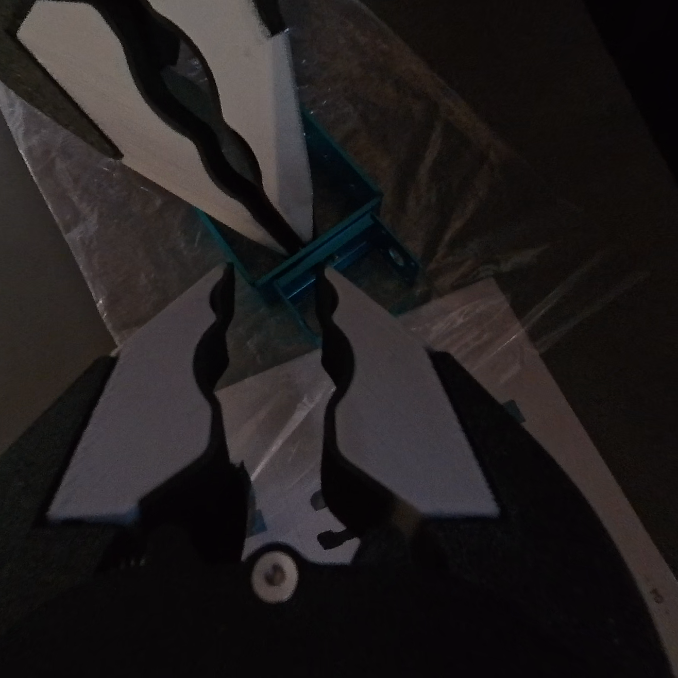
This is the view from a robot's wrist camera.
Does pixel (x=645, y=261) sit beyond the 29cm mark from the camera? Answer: No
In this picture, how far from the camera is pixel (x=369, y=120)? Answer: It's about 17.8cm away.
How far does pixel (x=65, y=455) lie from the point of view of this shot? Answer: It's roughly 6.6cm from the lens.
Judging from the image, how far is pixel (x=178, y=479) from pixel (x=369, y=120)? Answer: Close to 16.7cm.
